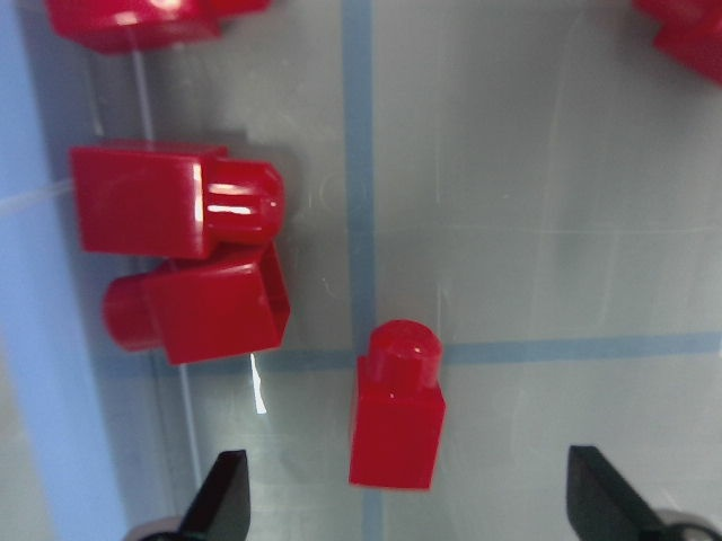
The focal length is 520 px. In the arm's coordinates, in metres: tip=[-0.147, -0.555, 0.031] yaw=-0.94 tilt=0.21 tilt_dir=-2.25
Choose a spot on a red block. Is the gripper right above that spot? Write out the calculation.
Red block: pixel (399, 406)
Spot straight below the gripper: (396, 419)
Error right in the image ≈ 0.001 m
Error up in the image ≈ 0.005 m
Image right, in the arm's axes = (cos(yaw), sin(yaw)) = (cos(-0.94), sin(-0.94)) = (0.590, -0.808)
Image up, in the arm's axes = (-sin(yaw), cos(yaw)) = (0.808, 0.590)
Move = error right × image right + error up × image up = 0.001 × (0.590, -0.808) + 0.005 × (0.808, 0.590) = (0.005, 0.002) m
New position = tip + move = (-0.147, -0.555) + (0.005, 0.002) = (-0.142, -0.553) m
Distance to move = √(0.005² + 0.002²) = 0.005 m
Lined up (within 0.02 m)? 0.005 < 0.02, so yes
